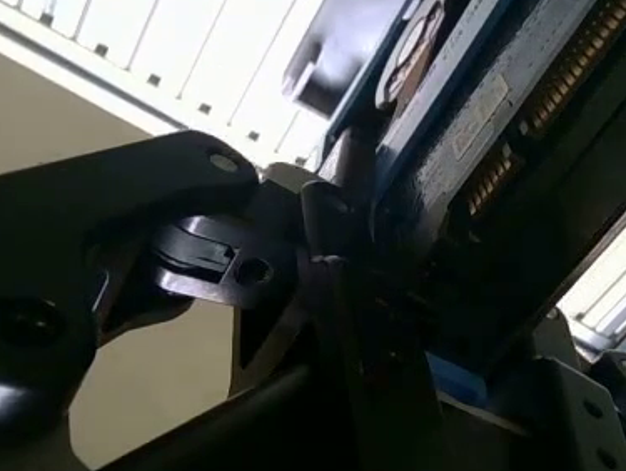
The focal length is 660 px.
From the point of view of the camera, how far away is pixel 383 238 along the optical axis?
0.416 feet

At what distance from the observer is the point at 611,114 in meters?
0.094

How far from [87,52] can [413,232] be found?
1.396 feet

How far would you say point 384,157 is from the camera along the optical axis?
0.139m

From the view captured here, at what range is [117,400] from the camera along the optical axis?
6.047 ft

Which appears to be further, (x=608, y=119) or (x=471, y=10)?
(x=471, y=10)

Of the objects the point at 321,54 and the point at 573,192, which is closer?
the point at 573,192

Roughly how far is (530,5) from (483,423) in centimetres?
7.0

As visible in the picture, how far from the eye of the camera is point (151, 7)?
461 millimetres

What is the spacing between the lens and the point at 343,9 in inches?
17.14

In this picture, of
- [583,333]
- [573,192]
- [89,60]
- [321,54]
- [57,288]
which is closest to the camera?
[57,288]

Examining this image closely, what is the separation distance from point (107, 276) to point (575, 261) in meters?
0.071

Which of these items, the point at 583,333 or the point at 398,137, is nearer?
the point at 398,137

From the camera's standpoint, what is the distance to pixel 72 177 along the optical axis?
94mm

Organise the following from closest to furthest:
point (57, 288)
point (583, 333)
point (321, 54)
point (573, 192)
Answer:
point (57, 288) < point (573, 192) < point (321, 54) < point (583, 333)

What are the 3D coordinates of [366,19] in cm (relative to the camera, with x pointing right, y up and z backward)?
(3.6, 14.4, -43.6)

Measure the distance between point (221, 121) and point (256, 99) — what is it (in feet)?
0.107

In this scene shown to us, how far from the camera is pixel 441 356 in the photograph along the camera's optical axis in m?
0.117

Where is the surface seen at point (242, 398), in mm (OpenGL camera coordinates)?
(-8, -20, -83)

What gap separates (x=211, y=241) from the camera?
4.23 inches

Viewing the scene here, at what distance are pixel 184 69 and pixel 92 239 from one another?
0.417 metres

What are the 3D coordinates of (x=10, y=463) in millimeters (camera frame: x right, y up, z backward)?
(-29, -22, -67)

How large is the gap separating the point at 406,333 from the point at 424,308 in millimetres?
20
